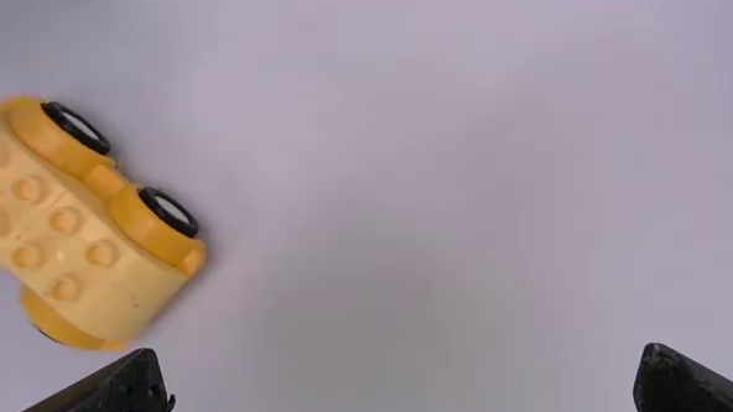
How distant is the yellow assembly from the gripper fingertips (centimeters)? A rough figure will do. 12cm
